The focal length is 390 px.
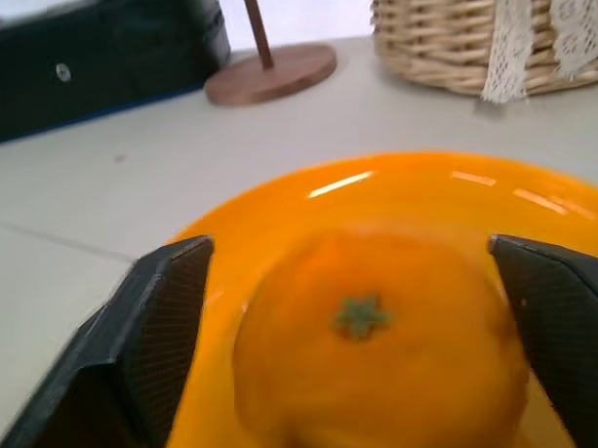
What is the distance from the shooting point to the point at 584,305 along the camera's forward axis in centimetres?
6.7

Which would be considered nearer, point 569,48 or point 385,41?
point 569,48

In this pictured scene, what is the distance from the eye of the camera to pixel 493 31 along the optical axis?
0.221m

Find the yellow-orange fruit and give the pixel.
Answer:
(374, 354)

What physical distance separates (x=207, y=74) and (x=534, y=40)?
0.328 meters

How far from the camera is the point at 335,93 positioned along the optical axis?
32.9 cm

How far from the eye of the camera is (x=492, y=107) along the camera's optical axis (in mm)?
249

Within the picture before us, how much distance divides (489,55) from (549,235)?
13.7 cm

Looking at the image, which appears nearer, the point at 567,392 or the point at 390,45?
the point at 567,392

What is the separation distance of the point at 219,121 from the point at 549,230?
27.2 cm

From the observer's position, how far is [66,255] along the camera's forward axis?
21.7 cm

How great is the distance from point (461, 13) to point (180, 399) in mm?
255

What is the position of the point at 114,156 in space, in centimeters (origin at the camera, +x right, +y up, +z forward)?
(-15.8, 5.8, 32.5)

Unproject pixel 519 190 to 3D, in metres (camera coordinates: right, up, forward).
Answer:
(0.089, 0.013, 0.156)

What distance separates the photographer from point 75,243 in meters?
0.225

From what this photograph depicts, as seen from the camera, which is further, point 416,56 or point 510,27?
point 416,56

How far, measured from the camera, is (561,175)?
5.93 inches

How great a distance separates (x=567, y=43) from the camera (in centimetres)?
23.3
